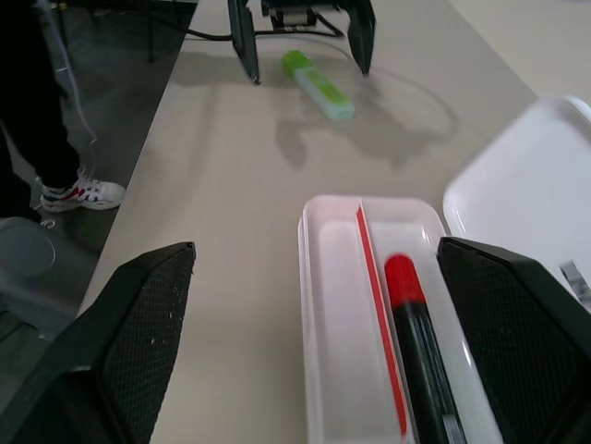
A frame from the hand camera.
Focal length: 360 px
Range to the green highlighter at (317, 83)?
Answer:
343 millimetres
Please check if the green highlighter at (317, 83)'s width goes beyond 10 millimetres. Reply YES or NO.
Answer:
YES
